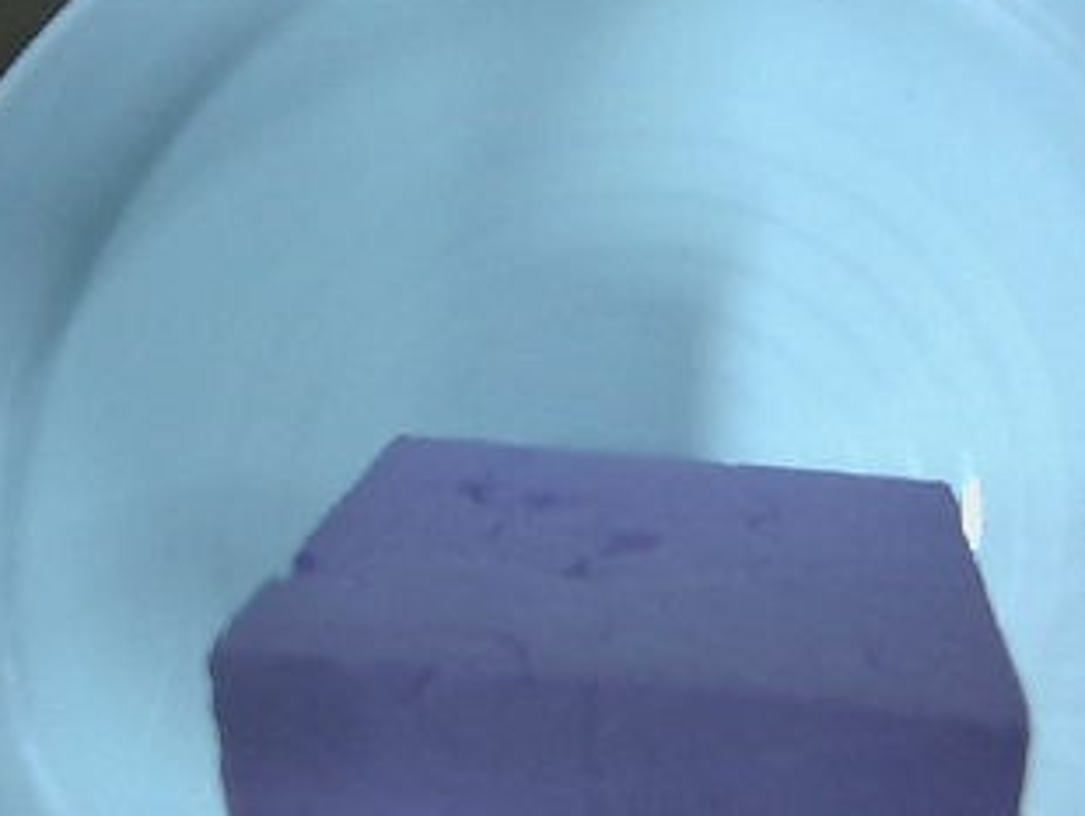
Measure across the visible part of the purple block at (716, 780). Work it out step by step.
Actual size ≈ 5.7 cm
Endpoints: (225, 780), (1020, 780)
Apparent size = 1020 - 225 = 795 px
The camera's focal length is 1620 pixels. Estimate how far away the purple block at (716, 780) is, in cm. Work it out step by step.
Distance from the camera = focal length · actual size / apparent size = 1620 · 5.7 / 795 = 11.6 cm
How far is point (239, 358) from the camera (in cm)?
19.9
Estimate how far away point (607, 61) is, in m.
0.198
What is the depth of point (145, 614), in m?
0.203
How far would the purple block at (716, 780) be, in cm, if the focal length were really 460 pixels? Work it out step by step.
Distance from the camera = focal length · actual size / apparent size = 460 · 5.7 / 795 = 3.3 cm
